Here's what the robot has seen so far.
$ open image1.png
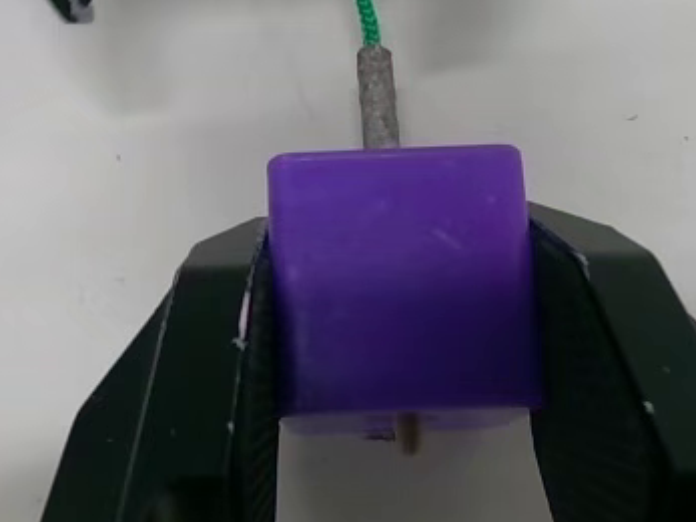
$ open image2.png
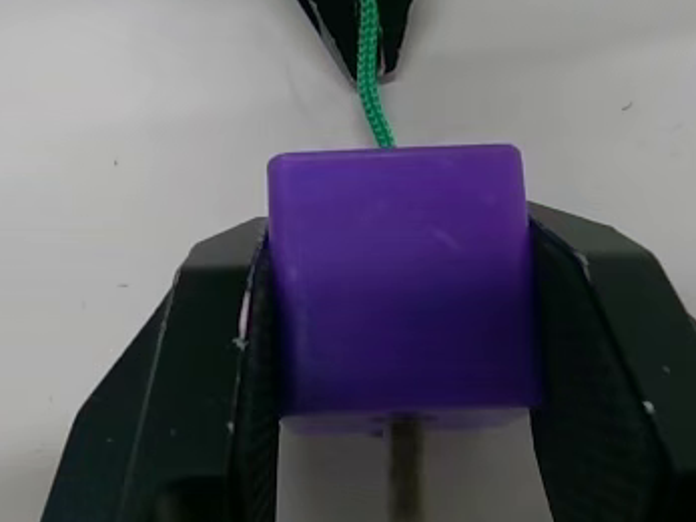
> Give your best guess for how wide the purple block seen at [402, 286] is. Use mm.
~26 mm
